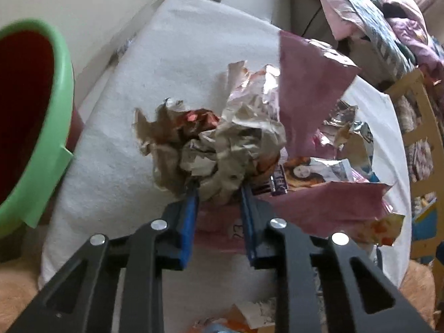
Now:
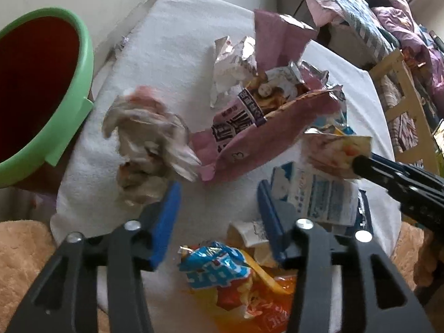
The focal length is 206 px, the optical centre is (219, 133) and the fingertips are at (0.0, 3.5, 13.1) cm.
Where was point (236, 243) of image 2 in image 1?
[240, 325]
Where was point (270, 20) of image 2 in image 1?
[304, 52]
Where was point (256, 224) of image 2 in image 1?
[263, 304]
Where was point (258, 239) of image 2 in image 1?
[264, 323]
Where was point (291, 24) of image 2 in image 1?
[332, 61]
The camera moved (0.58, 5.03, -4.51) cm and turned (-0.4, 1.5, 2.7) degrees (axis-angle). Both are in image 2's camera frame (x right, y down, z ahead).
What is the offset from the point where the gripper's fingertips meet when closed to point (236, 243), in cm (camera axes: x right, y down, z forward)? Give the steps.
Match in image 1: (240, 325)
Lens distortion: too large to triangulate
Depth by eye ~ 15.8 cm
Right of the camera ~ 1.5 cm
Down from the camera ~ 9.4 cm
Offset = (right, down, depth) - fingertips = (1.5, 9.4, 15.8) - (0.0, 3.5, 13.1) = (1.5, 5.9, 2.7) cm
Would the fingertips close on that exact spot? no
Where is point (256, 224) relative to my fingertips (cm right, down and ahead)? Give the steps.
Match in image 1: (263, 304)
Lens distortion: too large to triangulate
Depth by eye ~ 15.8 cm
Right of the camera ~ 3.0 cm
Down from the camera ~ 7.6 cm
Offset = (right, down, depth) - fingertips = (3.0, 7.6, 15.8) - (0.0, 3.5, 13.1) = (3.0, 4.1, 2.7) cm
Would the fingertips close on that exact spot? no
